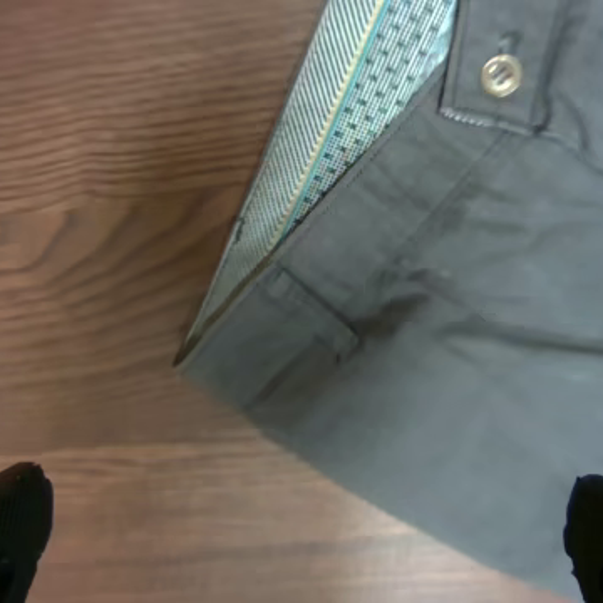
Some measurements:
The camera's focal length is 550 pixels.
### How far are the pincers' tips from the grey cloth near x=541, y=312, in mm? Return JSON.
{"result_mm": 189}

